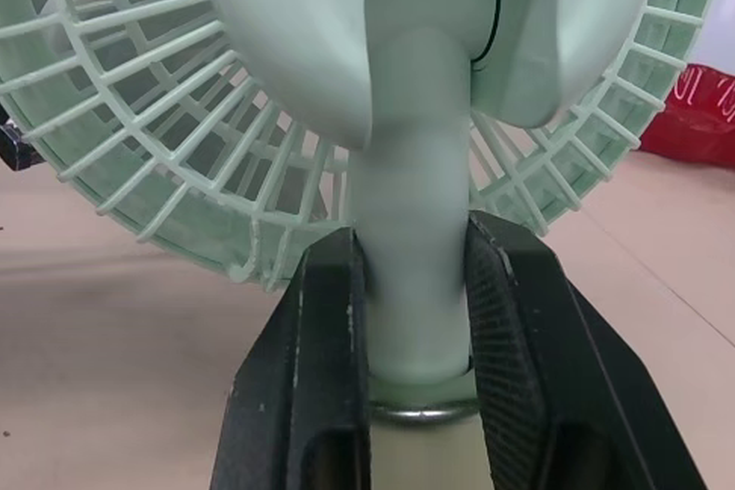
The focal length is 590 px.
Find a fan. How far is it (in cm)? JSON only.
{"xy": [269, 35], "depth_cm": 6.1}
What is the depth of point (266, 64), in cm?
6.4
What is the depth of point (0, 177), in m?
0.361
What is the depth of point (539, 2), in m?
0.070
